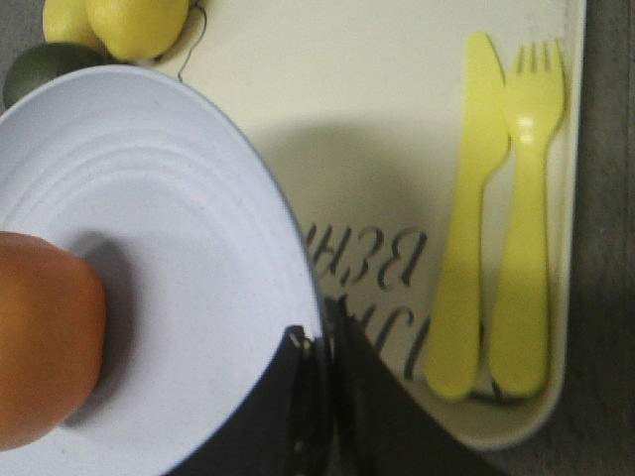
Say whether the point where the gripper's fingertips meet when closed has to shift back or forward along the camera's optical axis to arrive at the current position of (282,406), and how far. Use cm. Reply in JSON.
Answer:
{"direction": "back", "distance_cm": 3.8}

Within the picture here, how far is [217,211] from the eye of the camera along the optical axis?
0.164 meters

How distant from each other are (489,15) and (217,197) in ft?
0.611

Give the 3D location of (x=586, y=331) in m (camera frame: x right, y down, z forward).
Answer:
(0.110, 0.042, 0.198)

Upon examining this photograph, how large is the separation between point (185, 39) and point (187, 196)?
0.786 ft

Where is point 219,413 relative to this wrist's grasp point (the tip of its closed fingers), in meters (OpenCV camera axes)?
(-0.032, 0.026, 0.035)

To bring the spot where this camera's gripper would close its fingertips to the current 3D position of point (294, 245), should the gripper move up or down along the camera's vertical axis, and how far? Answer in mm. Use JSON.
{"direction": "up", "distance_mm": 27}

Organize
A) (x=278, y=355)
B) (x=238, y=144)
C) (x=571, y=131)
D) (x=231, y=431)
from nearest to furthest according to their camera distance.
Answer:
(x=231, y=431) → (x=278, y=355) → (x=238, y=144) → (x=571, y=131)

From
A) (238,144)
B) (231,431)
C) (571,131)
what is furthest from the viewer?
(571,131)

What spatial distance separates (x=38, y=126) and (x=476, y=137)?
7.52 inches

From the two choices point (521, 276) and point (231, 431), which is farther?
point (521, 276)

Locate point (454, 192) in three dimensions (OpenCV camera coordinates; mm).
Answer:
(68, -16, 237)

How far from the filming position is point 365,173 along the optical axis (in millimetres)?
264

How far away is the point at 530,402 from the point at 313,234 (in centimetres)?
13.0

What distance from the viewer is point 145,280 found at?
0.580 ft

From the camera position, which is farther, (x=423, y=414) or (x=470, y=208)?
(x=470, y=208)

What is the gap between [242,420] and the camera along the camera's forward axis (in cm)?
7.5

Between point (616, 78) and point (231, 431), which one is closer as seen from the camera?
point (231, 431)

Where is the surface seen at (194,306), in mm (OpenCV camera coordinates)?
(-40, 27, 165)

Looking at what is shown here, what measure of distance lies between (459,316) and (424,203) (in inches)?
2.32

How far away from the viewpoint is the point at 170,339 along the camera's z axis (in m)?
0.167

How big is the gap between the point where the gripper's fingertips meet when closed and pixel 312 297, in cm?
1.5

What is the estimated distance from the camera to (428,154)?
25.0 cm

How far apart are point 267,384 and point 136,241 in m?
0.113

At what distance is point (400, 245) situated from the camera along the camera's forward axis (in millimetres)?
241

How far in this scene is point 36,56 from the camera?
1.074 ft

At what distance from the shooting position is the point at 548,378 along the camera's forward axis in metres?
0.190
